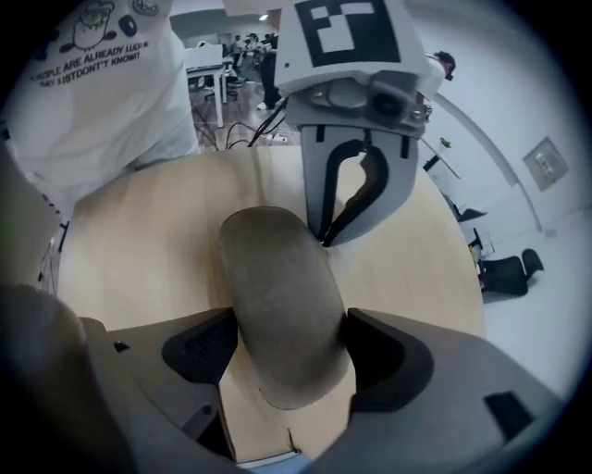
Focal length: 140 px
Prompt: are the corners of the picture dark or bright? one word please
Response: dark

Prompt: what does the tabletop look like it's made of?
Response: light-coloured wood

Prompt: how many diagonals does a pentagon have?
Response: a pentagon has five diagonals.

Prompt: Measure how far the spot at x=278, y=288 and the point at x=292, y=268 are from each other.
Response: Roughly 1.6 centimetres.

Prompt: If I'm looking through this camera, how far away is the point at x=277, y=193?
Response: Roughly 19.2 centimetres.

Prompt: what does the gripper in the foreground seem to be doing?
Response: it seems to be holding a rounded brownish-grey object over a table.

